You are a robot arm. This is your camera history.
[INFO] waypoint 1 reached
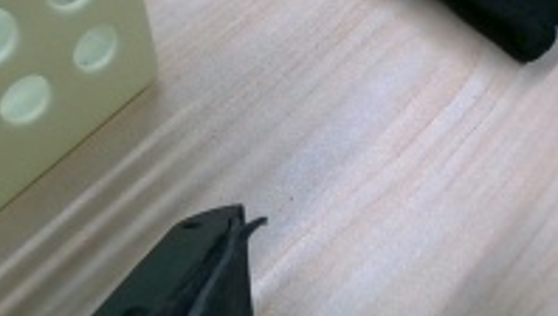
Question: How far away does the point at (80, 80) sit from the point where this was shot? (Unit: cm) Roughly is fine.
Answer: 12cm

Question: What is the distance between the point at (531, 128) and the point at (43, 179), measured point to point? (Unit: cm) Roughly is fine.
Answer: 10cm

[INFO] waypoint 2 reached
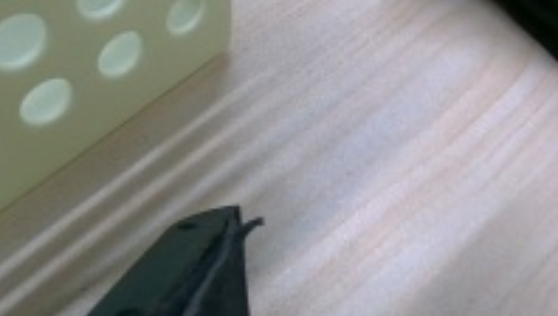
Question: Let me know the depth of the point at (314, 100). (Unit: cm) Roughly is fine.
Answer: 14cm

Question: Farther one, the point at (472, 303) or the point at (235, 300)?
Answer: the point at (472, 303)

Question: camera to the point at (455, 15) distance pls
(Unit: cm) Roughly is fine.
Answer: 16cm

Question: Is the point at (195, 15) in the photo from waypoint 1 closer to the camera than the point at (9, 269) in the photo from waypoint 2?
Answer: nope

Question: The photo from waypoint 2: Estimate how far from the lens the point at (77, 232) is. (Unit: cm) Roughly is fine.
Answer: 12cm

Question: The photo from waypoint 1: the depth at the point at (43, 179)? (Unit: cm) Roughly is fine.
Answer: 13cm

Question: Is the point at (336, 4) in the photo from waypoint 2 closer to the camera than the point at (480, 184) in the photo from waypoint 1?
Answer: nope

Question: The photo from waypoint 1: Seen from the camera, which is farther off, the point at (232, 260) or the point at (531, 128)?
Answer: the point at (531, 128)

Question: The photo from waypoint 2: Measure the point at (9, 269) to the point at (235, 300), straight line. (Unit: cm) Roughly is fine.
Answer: 5cm

